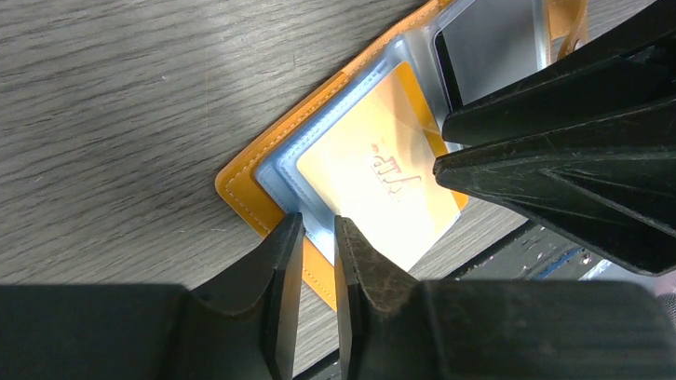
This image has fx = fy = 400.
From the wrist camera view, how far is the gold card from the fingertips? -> 0.029 m.
